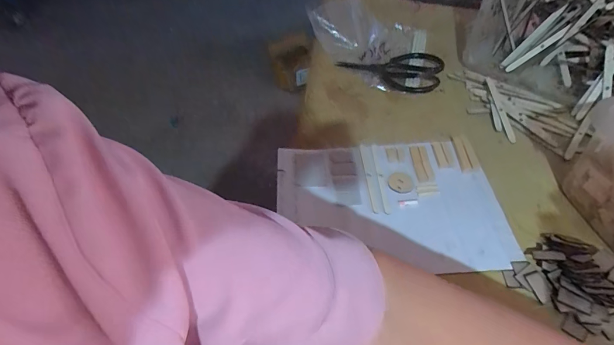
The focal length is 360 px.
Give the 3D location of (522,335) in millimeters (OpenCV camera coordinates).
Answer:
(147, 112, 245)

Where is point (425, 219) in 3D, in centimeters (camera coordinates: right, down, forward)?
(14.7, 5.8, 44.3)

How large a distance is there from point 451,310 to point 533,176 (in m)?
0.326

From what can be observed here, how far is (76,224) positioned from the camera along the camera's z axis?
15.8 centimetres

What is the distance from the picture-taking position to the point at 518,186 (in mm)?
477

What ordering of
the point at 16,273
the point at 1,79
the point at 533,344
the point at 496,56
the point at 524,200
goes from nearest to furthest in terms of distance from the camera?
1. the point at 16,273
2. the point at 1,79
3. the point at 533,344
4. the point at 524,200
5. the point at 496,56

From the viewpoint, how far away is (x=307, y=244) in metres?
0.239

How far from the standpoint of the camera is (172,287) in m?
0.177

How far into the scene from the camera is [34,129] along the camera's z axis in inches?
6.35

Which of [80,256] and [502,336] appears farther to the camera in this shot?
[502,336]

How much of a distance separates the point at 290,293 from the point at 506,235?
1.080 feet

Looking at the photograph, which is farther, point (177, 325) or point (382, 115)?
point (382, 115)

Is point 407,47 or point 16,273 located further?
point 407,47

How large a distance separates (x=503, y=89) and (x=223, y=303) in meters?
0.598

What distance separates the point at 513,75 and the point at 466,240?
0.373m

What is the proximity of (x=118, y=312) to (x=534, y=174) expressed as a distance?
0.515m

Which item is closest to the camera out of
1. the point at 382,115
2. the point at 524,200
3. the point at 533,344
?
the point at 533,344

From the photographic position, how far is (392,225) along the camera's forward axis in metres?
0.440

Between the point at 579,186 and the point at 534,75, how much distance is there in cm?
27.5

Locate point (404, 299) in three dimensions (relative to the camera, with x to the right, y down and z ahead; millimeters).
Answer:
(68, 89, 251)

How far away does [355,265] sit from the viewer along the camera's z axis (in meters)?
0.249

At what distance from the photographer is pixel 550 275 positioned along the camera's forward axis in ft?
1.259

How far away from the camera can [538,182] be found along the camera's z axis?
0.480 meters
